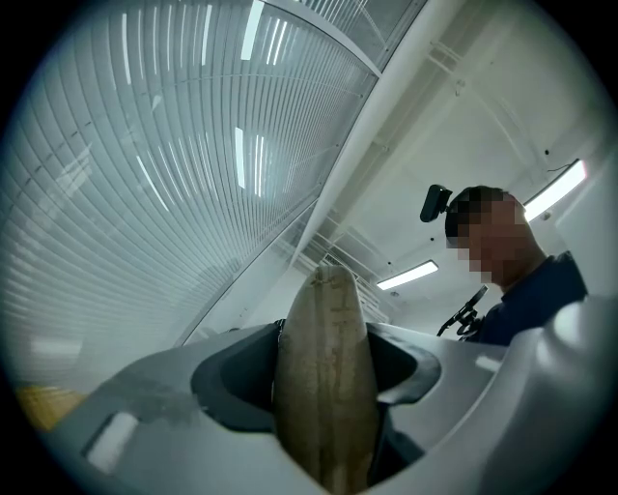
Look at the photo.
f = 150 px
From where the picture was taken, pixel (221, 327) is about 1280 mm away.
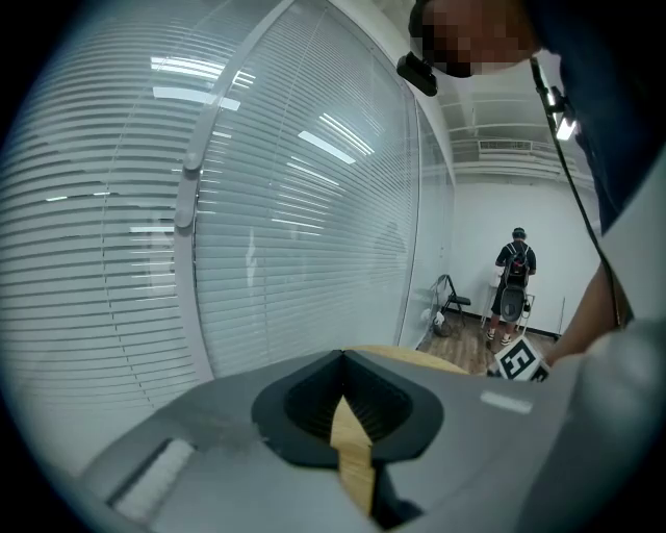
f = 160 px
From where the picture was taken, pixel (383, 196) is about 693 mm away.
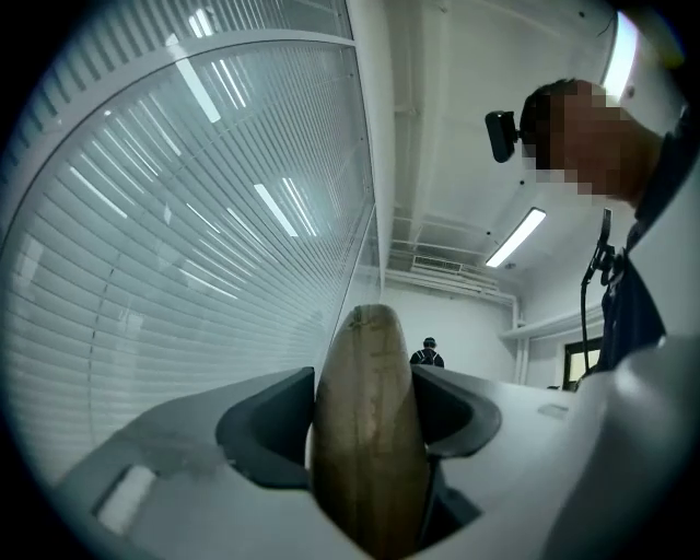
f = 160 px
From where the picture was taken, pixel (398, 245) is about 3451 mm away.
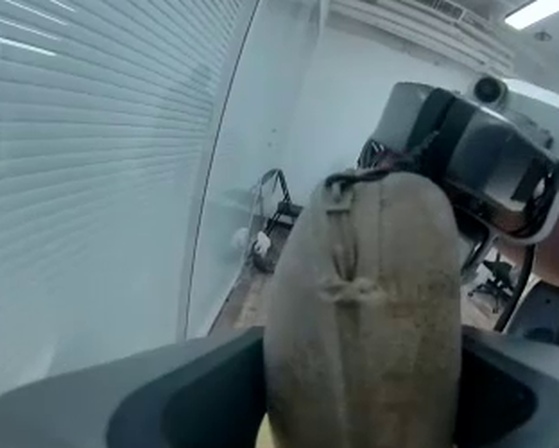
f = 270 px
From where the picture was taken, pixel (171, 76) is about 592 mm away.
